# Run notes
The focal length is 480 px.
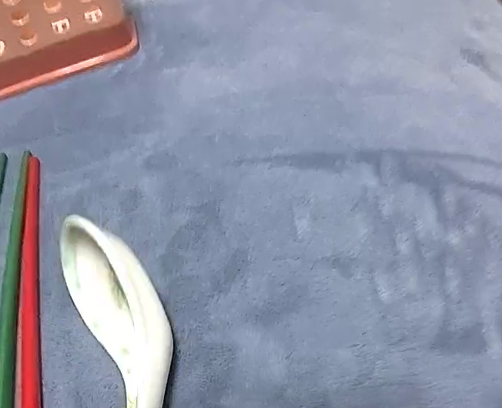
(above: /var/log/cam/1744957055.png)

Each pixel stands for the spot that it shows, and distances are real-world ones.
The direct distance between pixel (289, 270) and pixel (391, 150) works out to 3.1 inches.
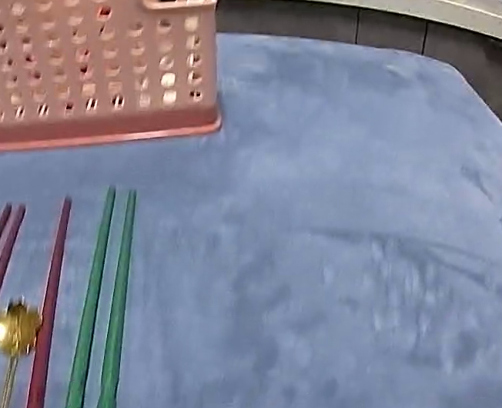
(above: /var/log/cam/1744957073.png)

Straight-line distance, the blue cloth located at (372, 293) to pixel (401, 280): 0.9 inches.
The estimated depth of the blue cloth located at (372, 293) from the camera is 9.8 inches.
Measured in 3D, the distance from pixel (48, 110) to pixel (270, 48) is 11.3 inches.
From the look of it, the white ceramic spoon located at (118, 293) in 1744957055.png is 5.8 inches from the camera.
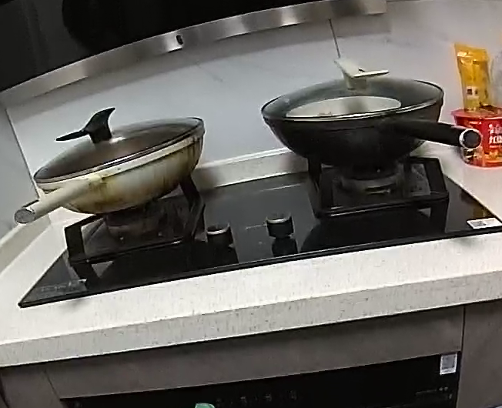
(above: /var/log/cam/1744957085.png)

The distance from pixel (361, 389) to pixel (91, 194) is 19.8 inches.
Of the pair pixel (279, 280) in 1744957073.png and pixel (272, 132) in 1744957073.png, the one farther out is pixel (272, 132) in 1744957073.png.
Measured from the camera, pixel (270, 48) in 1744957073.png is 21.0 inches away.
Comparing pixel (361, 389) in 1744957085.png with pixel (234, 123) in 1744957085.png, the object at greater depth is pixel (234, 123) in 1744957085.png.
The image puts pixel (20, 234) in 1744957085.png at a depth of 39.5 inches.
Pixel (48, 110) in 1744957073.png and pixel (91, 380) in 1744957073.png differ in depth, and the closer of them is pixel (91, 380) in 1744957073.png.
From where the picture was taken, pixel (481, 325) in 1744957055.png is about 5.7 inches away.
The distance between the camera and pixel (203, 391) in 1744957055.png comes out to 5.2 inches.
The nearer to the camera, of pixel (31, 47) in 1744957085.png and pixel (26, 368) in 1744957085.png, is pixel (26, 368) in 1744957085.png.
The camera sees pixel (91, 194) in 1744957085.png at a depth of 28.9 inches.
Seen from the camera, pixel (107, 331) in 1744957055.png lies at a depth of 5.6 inches.
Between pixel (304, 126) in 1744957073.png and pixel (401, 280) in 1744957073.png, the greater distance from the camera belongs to pixel (304, 126) in 1744957073.png.
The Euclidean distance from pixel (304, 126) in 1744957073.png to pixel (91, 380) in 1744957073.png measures 10.4 inches.
